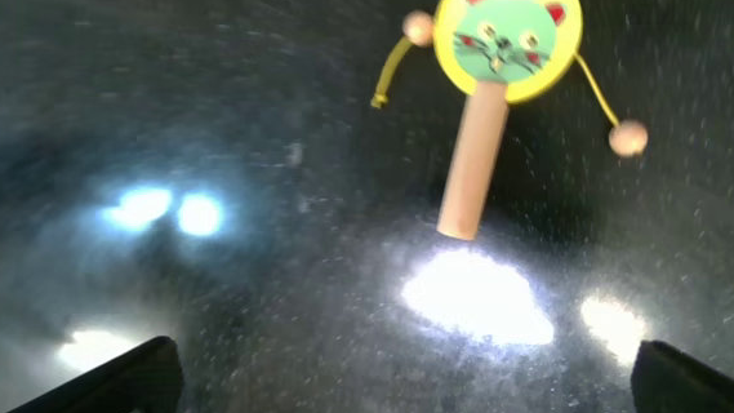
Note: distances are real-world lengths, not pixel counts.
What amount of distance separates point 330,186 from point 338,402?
0.109 metres

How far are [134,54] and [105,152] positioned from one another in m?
0.056

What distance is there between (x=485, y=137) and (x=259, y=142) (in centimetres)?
10.8

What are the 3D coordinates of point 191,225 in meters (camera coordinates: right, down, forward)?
(-0.092, 0.010, 0.224)

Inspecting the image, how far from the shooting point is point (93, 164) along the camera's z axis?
240mm

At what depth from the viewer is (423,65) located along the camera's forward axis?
0.568ft

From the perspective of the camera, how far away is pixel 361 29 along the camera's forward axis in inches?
7.07

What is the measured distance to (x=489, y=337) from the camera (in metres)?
0.178

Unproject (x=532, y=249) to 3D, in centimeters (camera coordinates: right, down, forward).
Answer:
(6.7, 1.8, 16.8)

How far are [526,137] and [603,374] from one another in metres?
0.101

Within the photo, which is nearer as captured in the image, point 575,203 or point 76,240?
point 575,203

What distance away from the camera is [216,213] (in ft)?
0.717

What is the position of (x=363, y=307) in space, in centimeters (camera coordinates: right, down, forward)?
(-0.2, 4.8, 19.9)

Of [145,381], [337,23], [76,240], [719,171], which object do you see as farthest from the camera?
[76,240]

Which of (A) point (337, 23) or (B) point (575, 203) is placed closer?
(B) point (575, 203)

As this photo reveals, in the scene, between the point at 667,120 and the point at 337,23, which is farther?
the point at 337,23

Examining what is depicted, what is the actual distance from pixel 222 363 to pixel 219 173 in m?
0.104

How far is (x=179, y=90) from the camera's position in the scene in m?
0.215

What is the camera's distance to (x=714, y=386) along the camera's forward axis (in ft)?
0.207

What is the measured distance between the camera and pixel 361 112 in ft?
0.609

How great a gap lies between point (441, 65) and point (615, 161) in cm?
7.4

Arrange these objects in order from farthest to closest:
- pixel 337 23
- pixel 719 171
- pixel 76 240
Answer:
pixel 76 240 → pixel 337 23 → pixel 719 171

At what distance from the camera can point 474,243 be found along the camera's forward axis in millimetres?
175
